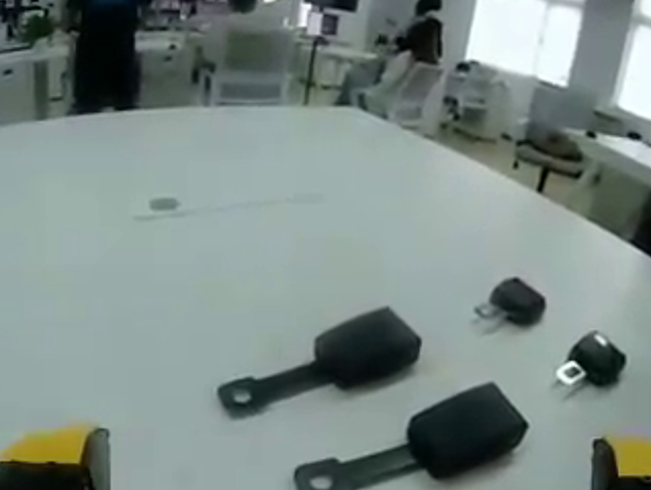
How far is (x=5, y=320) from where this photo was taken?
0.295 m

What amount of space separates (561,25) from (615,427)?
5.271 meters

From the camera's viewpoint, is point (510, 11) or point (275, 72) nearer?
point (275, 72)

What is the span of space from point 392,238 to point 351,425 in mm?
298

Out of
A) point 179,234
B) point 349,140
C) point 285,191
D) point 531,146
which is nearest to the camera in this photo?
point 179,234

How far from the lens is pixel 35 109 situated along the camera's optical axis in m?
2.182

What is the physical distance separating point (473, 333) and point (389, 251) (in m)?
0.155

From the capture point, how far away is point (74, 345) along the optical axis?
29.6cm

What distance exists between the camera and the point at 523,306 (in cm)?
40.4

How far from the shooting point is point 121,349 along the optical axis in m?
0.305

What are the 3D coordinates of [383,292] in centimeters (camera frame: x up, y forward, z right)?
(-4.7, 43.1, 5.8)

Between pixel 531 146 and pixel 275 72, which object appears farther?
pixel 531 146

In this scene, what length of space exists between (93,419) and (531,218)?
0.693 m

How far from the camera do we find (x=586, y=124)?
149.41 inches

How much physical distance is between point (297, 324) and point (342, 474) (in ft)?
0.498

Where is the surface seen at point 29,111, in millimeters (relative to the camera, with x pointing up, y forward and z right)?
(815, 2166, -1852)

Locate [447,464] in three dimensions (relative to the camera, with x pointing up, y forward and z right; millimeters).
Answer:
(-136, 237, 74)

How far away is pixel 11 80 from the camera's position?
6.625 feet

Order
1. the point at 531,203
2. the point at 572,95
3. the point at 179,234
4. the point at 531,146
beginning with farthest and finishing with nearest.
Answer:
the point at 572,95
the point at 531,146
the point at 531,203
the point at 179,234

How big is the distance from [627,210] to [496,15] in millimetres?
3901

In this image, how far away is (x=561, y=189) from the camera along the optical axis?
2.791 m

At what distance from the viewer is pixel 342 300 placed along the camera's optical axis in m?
0.410
